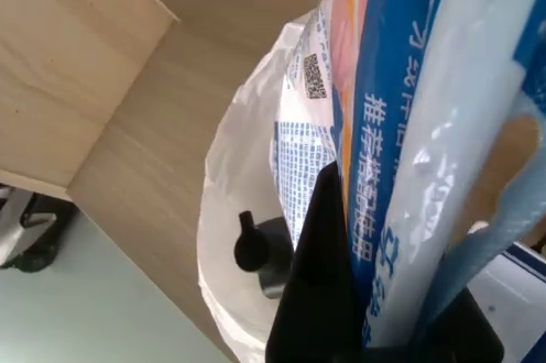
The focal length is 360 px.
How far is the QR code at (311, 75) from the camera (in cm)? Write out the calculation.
Physical span: about 1.5 cm
Opposite edges: (307, 57), (317, 98)
Apparent span = sqrt((317 - 307)^2 + (98 - 57)^2) = 42 px
Distance = focal length * physical span / apparent span = 360 * 1.5 / 42 = 12.9 cm
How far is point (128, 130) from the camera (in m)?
0.539
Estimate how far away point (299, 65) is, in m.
0.135
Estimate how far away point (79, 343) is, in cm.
139.0
